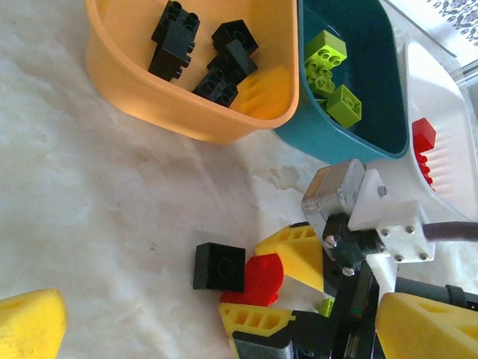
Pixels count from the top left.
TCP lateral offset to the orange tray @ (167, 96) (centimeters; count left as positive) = 3.3
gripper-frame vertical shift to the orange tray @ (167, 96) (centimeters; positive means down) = -4.1
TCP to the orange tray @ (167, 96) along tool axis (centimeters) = 13.0
